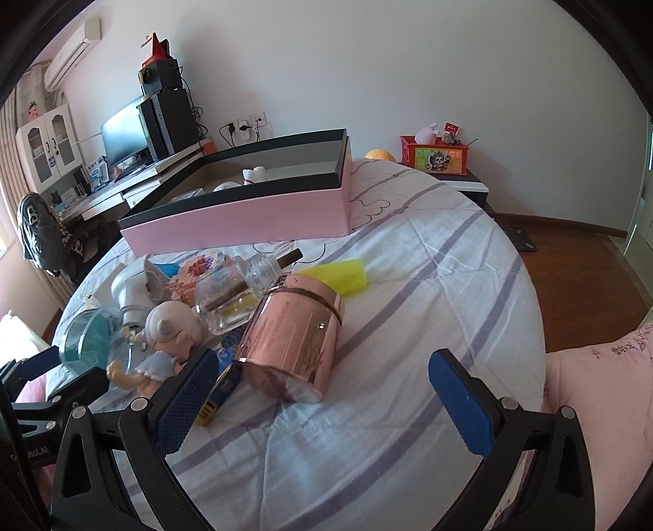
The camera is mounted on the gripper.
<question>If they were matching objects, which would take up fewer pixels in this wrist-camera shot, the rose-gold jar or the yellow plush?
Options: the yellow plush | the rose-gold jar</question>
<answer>the yellow plush</answer>
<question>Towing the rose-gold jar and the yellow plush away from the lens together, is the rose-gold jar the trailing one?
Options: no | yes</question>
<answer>yes</answer>
